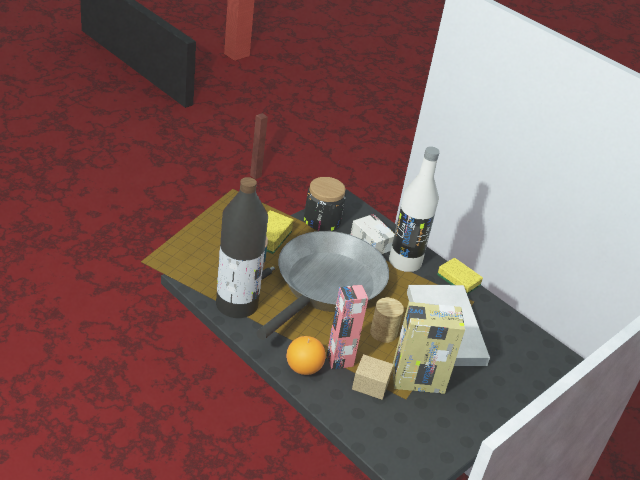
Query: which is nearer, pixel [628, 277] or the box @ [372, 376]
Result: The box @ [372, 376] is closer.
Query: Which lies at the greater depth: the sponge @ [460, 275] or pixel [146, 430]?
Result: Probably pixel [146, 430].
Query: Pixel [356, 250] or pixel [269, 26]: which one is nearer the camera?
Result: Pixel [356, 250] is in front.
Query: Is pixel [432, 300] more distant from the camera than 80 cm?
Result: Yes.
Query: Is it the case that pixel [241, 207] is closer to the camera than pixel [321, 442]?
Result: Yes.
